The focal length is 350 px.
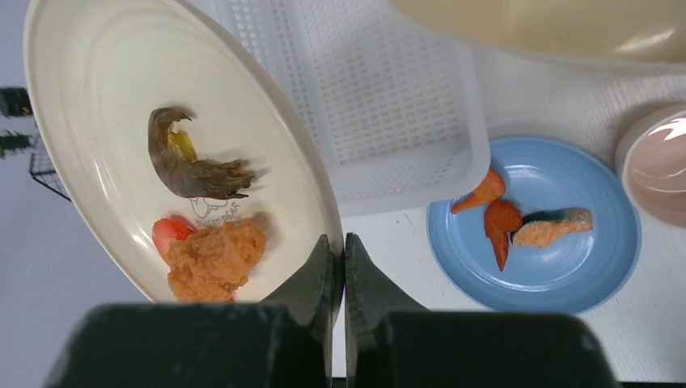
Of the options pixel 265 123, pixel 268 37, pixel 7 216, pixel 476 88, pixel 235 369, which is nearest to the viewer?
pixel 235 369

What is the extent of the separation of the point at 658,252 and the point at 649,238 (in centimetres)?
1.5

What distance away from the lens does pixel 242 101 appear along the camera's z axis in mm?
136

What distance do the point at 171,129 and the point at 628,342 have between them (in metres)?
0.460

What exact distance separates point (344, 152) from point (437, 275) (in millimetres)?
206

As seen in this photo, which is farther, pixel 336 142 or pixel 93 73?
pixel 336 142

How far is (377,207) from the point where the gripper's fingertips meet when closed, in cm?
21.6

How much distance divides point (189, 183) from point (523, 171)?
1.080 feet

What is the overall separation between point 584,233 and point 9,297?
1.094 m

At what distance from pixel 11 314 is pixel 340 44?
93.5 centimetres

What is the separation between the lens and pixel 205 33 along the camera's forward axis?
0.349 feet

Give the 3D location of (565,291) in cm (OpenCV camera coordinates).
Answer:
(23.5, 10.1, 36.9)

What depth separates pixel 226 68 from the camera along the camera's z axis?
5.08 inches

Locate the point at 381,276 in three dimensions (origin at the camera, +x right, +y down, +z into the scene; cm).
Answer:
(1.0, 2.2, 9.5)

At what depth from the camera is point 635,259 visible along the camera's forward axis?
0.317m

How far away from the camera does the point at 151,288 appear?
0.217 metres

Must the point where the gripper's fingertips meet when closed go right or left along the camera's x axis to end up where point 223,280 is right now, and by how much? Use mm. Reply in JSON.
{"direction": "left", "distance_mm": 59}

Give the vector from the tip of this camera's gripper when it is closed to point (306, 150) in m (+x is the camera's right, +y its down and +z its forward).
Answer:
(-0.011, -0.032, -0.039)

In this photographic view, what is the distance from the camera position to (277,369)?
3.1 centimetres

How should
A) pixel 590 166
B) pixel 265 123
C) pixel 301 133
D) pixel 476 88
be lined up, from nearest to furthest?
pixel 301 133 → pixel 265 123 → pixel 476 88 → pixel 590 166

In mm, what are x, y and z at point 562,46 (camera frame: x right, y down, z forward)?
(205, -141, 324)

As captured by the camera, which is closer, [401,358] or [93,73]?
[401,358]

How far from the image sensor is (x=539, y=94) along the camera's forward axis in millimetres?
344

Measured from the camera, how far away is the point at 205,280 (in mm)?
178

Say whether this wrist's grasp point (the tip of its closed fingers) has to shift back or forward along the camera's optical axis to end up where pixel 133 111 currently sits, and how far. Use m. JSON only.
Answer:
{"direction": "forward", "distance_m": 0.024}

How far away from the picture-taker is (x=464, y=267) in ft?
1.385

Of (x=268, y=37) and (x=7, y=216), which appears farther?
(x=7, y=216)
